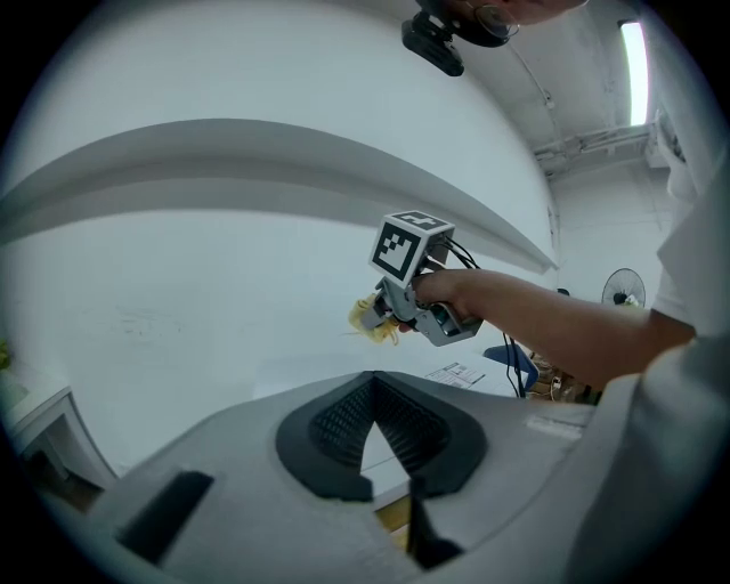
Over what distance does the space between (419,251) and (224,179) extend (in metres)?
0.543

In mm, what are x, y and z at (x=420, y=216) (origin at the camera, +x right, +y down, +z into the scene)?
(68, -94, 200)

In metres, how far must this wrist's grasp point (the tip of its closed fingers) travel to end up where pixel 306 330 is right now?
0.409

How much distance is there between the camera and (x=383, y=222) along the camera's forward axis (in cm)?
19.0

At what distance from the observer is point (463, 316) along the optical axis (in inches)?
7.58

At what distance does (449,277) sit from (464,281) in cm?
1.7

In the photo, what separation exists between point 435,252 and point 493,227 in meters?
0.922

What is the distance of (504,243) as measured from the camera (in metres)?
0.970

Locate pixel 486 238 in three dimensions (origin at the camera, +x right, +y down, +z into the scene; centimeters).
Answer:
(69.0, -30.0, 85.2)

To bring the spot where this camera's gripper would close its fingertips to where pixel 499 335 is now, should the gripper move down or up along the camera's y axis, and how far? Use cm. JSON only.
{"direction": "down", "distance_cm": 25.7}

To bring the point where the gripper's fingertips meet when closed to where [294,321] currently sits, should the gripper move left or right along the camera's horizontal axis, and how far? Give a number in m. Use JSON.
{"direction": "left", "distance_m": 0.208}

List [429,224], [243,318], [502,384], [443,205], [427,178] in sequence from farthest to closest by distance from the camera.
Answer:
[443,205]
[427,178]
[243,318]
[502,384]
[429,224]

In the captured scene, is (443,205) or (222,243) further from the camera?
(443,205)

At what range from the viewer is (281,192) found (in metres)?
0.414

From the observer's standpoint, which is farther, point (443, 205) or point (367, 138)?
point (443, 205)

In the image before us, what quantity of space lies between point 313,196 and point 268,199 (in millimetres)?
125

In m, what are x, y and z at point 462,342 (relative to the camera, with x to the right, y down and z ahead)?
(0.495, 0.267, 0.800)

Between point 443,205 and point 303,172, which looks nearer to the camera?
point 303,172

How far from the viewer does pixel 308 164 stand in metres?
0.422

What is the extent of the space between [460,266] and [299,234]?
0.691 m

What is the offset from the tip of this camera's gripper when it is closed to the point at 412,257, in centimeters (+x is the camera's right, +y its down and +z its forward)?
(4.0, -8.9, 6.3)

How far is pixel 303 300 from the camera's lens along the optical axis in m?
0.467

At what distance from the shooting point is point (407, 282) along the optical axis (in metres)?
0.182

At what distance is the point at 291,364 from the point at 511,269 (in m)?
1.463

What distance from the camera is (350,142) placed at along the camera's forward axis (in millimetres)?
338

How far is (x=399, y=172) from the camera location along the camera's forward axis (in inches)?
18.07

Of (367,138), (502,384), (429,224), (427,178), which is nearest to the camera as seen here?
(429,224)
